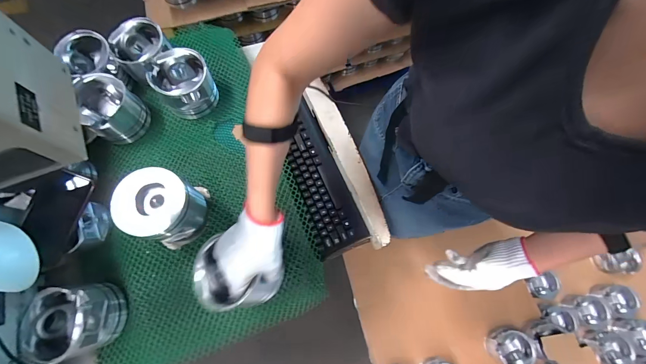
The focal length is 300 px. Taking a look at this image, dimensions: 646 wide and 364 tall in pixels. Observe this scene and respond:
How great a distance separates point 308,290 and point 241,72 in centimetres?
51.9

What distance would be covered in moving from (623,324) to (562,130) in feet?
4.497

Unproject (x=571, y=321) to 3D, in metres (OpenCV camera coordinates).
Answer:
(0.911, 0.510, 1.082)

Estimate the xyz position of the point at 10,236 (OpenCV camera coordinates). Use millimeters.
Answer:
(-498, 86, 470)

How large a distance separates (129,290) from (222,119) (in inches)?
14.93

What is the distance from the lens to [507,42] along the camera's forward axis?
0.192m

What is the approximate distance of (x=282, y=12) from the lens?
1.035 metres

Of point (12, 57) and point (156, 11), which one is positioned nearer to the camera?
point (12, 57)

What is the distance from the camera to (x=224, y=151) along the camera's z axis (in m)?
0.620

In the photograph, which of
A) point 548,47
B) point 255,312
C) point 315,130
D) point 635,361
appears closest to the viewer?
point 548,47

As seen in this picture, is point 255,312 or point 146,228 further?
point 255,312

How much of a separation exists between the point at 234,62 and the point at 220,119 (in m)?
0.167

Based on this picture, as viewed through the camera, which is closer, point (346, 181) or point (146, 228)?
point (146, 228)

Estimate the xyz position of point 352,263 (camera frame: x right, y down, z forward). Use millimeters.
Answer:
(109, 297, 1075)

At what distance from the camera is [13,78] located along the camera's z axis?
0.196 m

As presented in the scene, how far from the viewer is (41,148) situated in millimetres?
210

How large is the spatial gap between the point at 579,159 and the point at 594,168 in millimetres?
12

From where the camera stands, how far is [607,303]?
107.7 cm

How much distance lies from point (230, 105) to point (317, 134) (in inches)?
8.68

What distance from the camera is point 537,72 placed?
190mm

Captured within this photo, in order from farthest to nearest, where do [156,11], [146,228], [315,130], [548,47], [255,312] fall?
[156,11]
[315,130]
[255,312]
[146,228]
[548,47]

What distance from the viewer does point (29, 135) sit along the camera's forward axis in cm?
19.5

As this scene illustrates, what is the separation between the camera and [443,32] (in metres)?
0.214
